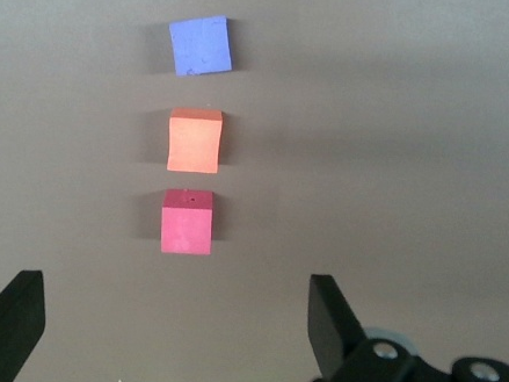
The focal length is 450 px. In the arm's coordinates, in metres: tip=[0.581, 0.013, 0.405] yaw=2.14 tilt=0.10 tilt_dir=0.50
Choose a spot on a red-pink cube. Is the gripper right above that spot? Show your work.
Red-pink cube: pixel (187, 207)
Where the gripper would land: (198, 127)
Offset right in the image ≈ -0.016 m
Offset up in the image ≈ -0.099 m
Image right, in the arm's axes = (cos(yaw), sin(yaw)) = (cos(2.14), sin(2.14)) = (-0.539, 0.842)
Image up, in the arm's axes = (-sin(yaw), cos(yaw)) = (-0.842, -0.539)
Move = offset right · image right + offset up · image up = -0.016 · (-0.539, 0.842) + (-0.099) · (-0.842, -0.539) = (0.092, 0.040) m
Goal = tip + move = (0.581, 0.013) + (0.092, 0.040) = (0.673, 0.053) m
Length of the move = √(0.092² + 0.040²) = 0.100 m
Lined up (within 0.02 m)? 0.100 ≥ 0.02, so no
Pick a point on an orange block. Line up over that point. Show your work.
Orange block: pixel (195, 130)
Where the gripper would land: (198, 127)
Offset right in the image ≈ -0.004 m
Offset up in the image ≈ -0.004 m
Image right, in the arm's axes = (cos(yaw), sin(yaw)) = (cos(2.14), sin(2.14)) = (-0.539, 0.842)
Image up, in the arm's axes = (-sin(yaw), cos(yaw)) = (-0.842, -0.539)
Move = offset right · image right + offset up · image up = -0.004 · (-0.539, 0.842) + (-0.004) · (-0.842, -0.539) = (0.006, -0.001) m
Goal = tip + move = (0.581, 0.013) + (0.006, -0.001) = (0.587, 0.012) m
Length of the move = √(0.006² + (-0.001)²) = 0.006 m
Already lined up (within 0.02 m)? 0.006 < 0.02, so yes
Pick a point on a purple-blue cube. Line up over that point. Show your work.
Purple-blue cube: pixel (197, 38)
Where the gripper would land: (198, 127)
Offset right in the image ≈ 0.001 m
Offset up in the image ≈ 0.099 m
Image right, in the arm's axes = (cos(yaw), sin(yaw)) = (cos(2.14), sin(2.14)) = (-0.539, 0.842)
Image up, in the arm's axes = (-sin(yaw), cos(yaw)) = (-0.842, -0.539)
Move = offset right · image right + offset up · image up = 0.001 · (-0.539, 0.842) + 0.099 · (-0.842, -0.539) = (-0.084, -0.053) m
Goal = tip + move = (0.581, 0.013) + (-0.084, -0.053) = (0.497, -0.040) m
Length of the move = √((-0.084)² + (-0.053)²) = 0.099 m
Already lined up (within 0.02 m)? 0.099 ≥ 0.02, so no
